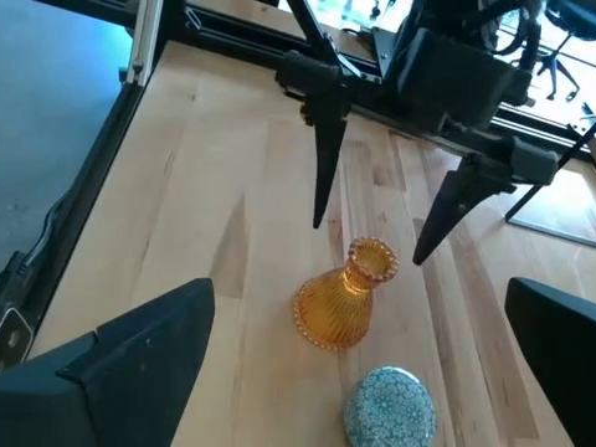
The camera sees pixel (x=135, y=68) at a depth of 18.5 inches.
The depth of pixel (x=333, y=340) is 13.1 inches.
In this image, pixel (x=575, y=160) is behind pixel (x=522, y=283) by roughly 22.4 inches.
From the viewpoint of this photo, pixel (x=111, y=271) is 12.9 inches away.
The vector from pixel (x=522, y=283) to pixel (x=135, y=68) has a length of 19.0 inches.
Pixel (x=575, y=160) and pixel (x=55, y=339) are 30.7 inches apart.
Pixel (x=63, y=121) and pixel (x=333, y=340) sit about 58.9 inches from each other.
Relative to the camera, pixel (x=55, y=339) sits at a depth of 11.3 inches.
